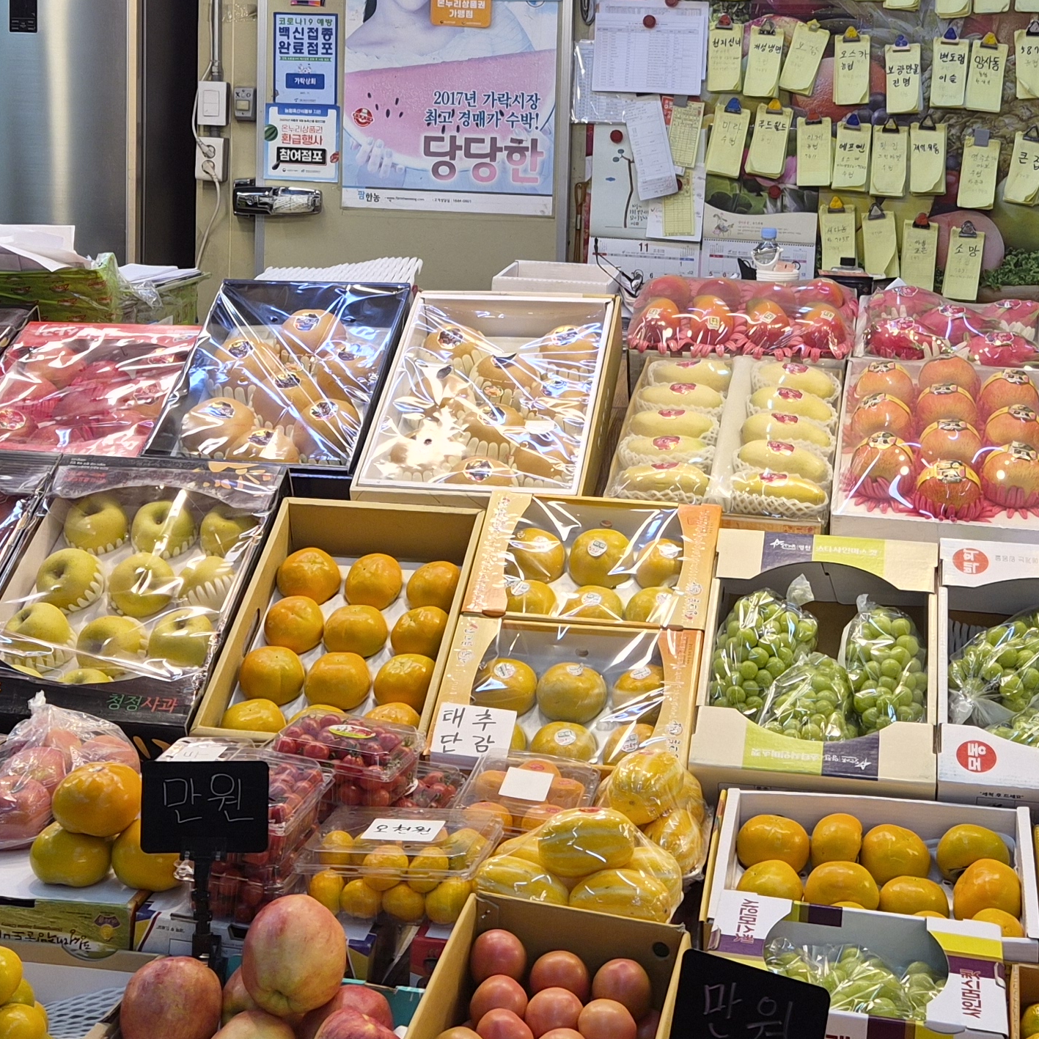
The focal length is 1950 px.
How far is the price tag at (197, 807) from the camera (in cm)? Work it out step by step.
Opposite edges: (140, 807), (268, 807)
Real span ≈ 14.5 cm
Span in pixels = 268 - 140 = 128 px
Depth = focal length × real span / span in pixels = 1950 × 14.5 / 128 = 220.9 cm
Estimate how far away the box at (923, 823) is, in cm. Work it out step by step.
Opposite edges: (707, 861), (1038, 888)
Real span ≈ 36.9 cm
Span in pixels = √((1038 - 707)² + (888 - 861)²) = 332 px
Depth = focal length × real span / span in pixels = 1950 × 36.9 / 332 = 216.7 cm
